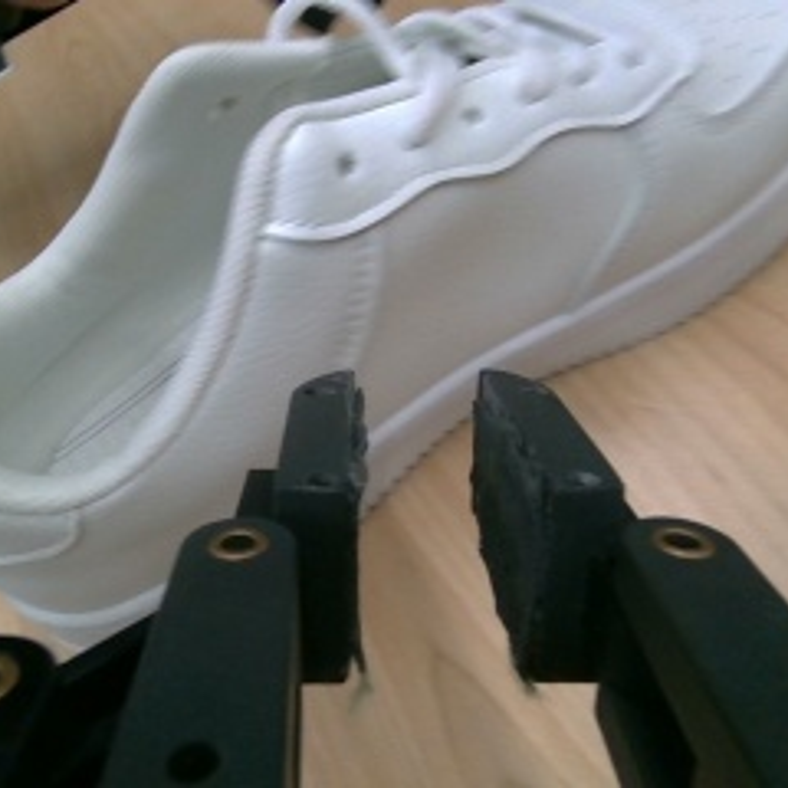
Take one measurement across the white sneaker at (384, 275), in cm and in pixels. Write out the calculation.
Physical size: about 9.7 cm
Endpoints: (254, 44), (463, 413)
Size in the image = sqrt((463 - 254)^2 + (413 - 44)^2) = 424 px
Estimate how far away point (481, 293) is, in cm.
15.3
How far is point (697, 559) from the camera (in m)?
0.067
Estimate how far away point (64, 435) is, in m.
0.184
